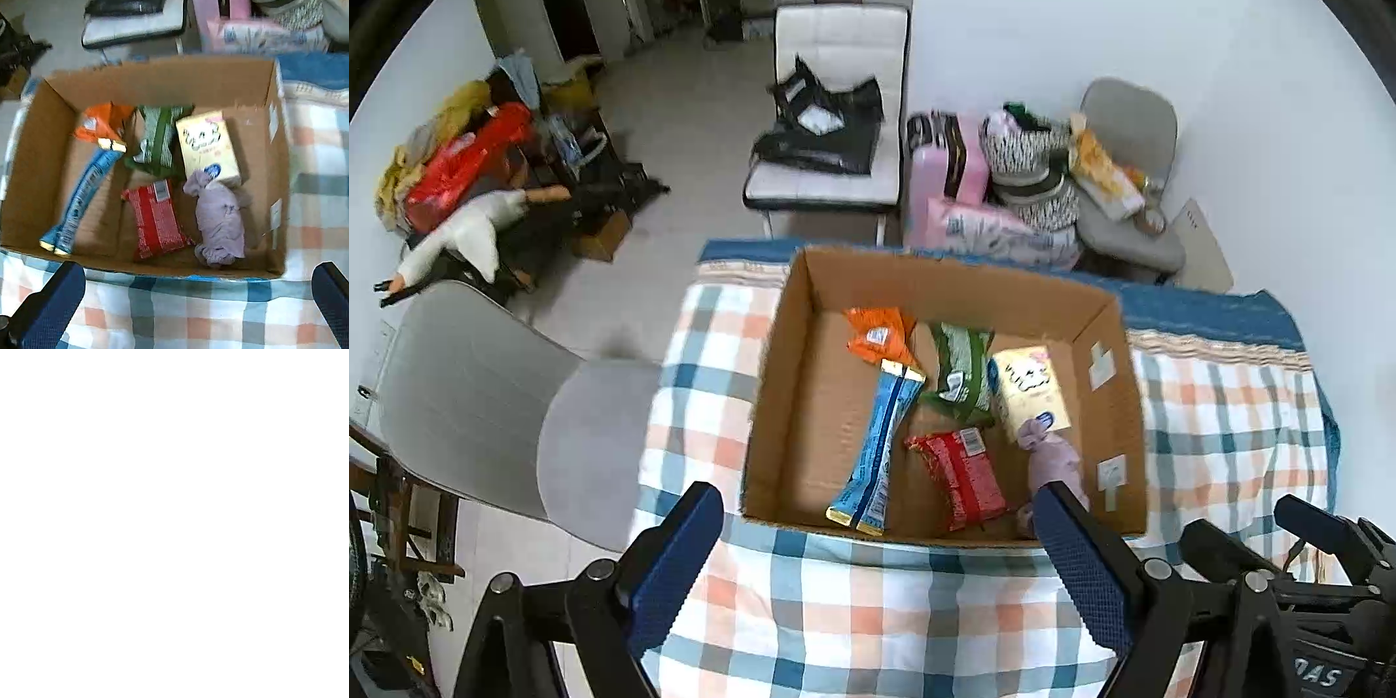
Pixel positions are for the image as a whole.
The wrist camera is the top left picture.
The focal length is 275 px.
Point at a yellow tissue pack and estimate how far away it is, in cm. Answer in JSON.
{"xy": [209, 146], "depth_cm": 33.3}
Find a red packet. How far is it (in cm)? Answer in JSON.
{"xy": [155, 219], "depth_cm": 33.5}
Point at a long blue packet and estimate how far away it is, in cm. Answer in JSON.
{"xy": [86, 195], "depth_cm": 31.5}
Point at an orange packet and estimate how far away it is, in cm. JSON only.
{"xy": [102, 121], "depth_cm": 35.1}
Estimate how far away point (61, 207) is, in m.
0.386
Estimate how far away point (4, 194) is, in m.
0.288
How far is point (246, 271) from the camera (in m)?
0.267
